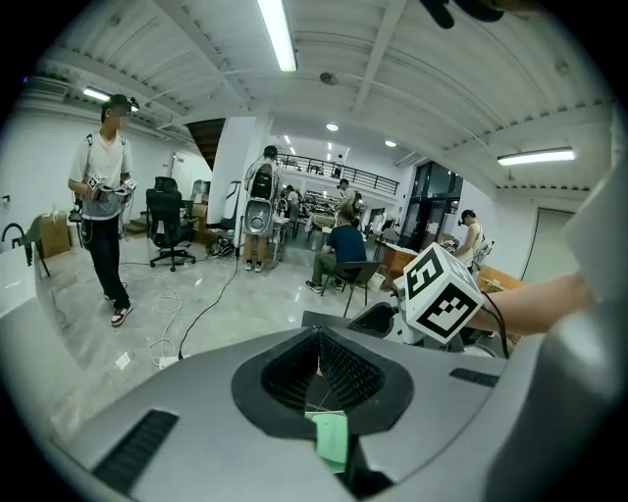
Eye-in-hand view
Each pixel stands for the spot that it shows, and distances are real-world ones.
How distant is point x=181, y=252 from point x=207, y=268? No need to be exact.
0.6 m.
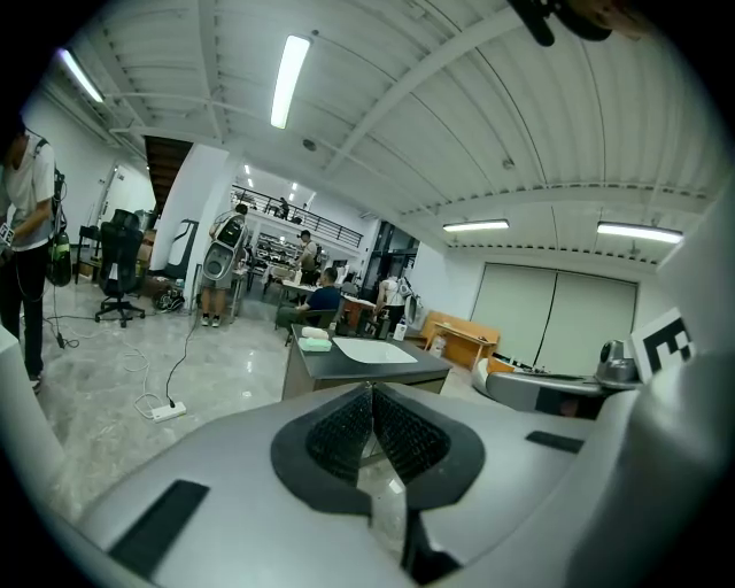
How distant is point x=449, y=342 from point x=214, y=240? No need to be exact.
4.8 m.
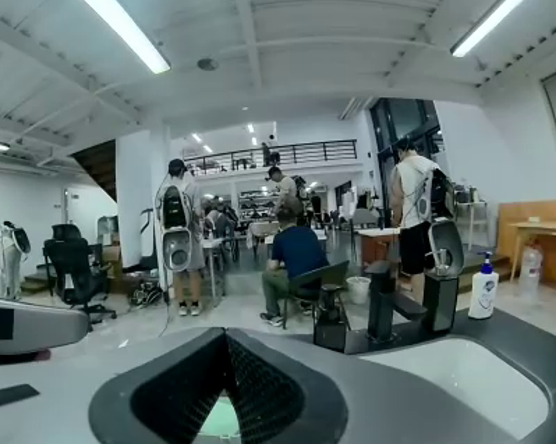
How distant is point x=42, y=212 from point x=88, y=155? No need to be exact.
1.8 m.
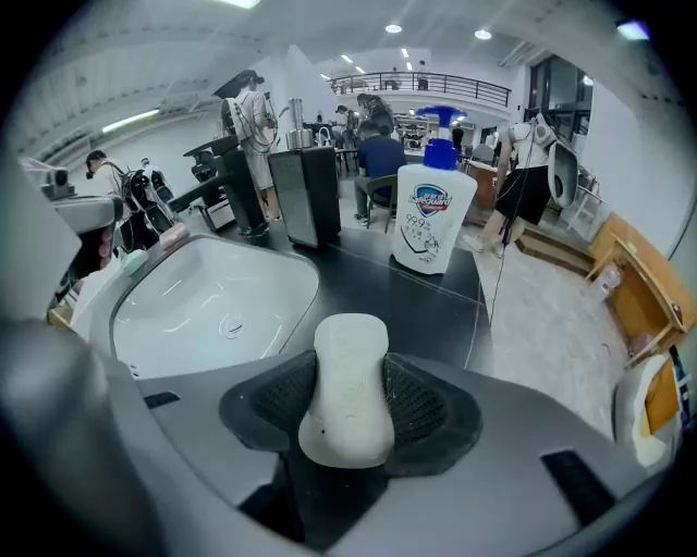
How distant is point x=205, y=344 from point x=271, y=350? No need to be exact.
0.1 m.
